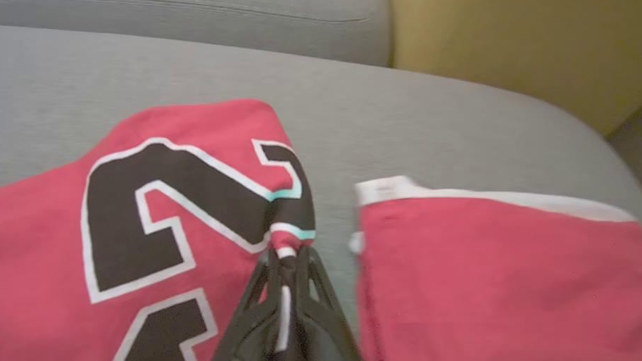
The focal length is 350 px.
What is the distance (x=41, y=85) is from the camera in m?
0.217

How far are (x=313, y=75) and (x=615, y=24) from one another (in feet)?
1.009

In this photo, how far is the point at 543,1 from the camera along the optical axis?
0.358 meters

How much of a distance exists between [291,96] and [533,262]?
178mm

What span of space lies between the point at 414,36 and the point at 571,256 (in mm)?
368

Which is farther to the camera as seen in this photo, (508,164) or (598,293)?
(508,164)

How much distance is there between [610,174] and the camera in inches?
11.01

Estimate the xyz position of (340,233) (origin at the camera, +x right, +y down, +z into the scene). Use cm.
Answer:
(1.0, 2.8, 18.2)

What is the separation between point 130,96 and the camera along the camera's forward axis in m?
0.223

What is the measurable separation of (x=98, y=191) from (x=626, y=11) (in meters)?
0.467

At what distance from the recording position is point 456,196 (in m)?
0.175

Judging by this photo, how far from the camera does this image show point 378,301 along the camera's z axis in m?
0.148

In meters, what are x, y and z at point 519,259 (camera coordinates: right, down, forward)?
(0.085, 0.034, 0.153)

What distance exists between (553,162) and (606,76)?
0.731 feet

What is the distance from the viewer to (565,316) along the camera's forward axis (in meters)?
0.140

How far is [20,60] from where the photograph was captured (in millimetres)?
235

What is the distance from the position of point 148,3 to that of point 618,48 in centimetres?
49.3

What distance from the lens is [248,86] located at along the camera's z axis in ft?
0.832

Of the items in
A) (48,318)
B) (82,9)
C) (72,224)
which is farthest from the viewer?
(82,9)

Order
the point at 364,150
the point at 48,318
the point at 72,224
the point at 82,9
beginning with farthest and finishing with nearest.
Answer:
the point at 82,9 → the point at 364,150 → the point at 72,224 → the point at 48,318

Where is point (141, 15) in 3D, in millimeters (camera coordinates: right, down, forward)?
(-199, -182, 390)

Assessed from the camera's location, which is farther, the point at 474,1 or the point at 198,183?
the point at 474,1

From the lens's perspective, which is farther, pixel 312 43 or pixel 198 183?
pixel 312 43
